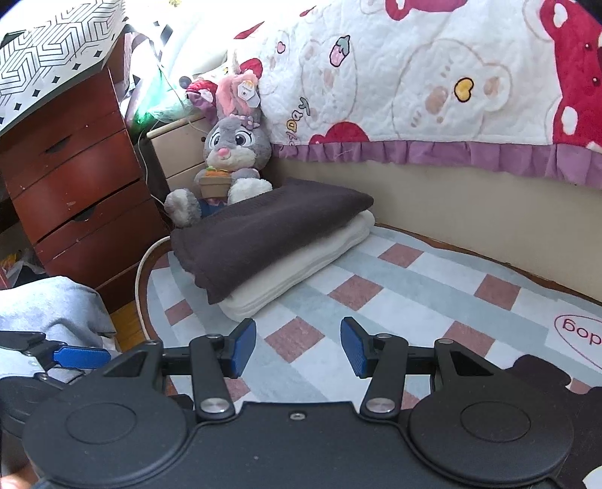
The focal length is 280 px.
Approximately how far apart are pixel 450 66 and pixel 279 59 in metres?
0.498

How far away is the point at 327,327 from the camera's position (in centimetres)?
40.5

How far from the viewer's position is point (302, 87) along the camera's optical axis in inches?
22.87

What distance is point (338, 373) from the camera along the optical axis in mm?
331

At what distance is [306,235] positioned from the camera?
462 mm

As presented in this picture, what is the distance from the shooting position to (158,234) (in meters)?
0.642

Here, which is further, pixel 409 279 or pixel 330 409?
pixel 409 279

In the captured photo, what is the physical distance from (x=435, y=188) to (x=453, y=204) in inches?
1.80

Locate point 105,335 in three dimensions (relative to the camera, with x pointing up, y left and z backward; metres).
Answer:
(-0.134, 0.360, -0.429)

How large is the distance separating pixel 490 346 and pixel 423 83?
0.408m

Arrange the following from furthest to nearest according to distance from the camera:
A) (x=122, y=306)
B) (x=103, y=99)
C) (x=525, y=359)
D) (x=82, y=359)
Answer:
(x=122, y=306), (x=103, y=99), (x=525, y=359), (x=82, y=359)

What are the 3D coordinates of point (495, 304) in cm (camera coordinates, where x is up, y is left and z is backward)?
(-6.0, -29.6, -34.1)

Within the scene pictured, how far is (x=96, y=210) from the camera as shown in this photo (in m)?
0.530

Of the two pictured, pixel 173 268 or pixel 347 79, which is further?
pixel 173 268

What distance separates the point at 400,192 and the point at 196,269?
412mm

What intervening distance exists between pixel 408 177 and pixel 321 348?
0.359 metres

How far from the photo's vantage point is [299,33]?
1.699 ft

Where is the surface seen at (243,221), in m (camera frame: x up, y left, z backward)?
(0.078, 0.096, -0.500)

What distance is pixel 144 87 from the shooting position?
650 mm

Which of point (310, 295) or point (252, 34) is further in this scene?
point (252, 34)

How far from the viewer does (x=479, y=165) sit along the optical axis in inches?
13.90

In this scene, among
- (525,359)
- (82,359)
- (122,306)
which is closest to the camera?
(82,359)

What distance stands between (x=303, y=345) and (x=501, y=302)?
30.8cm
